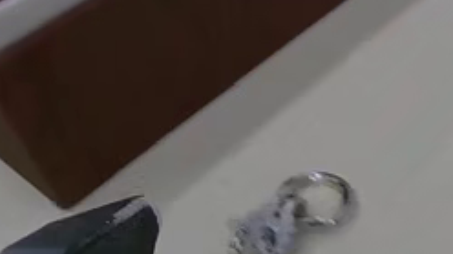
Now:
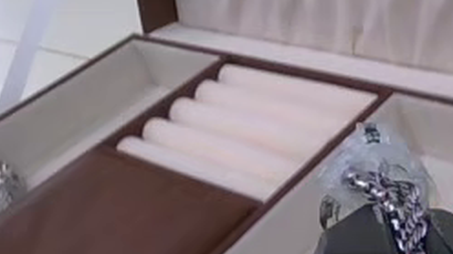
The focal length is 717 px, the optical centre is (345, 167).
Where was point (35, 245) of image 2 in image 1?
out of view
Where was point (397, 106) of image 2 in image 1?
out of view
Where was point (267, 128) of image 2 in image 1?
out of view
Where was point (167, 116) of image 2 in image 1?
out of view
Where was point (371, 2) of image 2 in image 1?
out of view
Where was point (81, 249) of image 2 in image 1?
out of view
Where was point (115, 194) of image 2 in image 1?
out of view
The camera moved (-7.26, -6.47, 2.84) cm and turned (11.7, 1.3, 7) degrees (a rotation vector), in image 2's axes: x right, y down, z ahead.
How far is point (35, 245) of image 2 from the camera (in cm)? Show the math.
Match in image 1: out of view, so can't triangulate
Depth by eye ~ 21.8 cm
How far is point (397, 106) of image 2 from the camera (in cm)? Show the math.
Match in image 1: out of view, so can't triangulate
Depth by eye ~ 25.4 cm
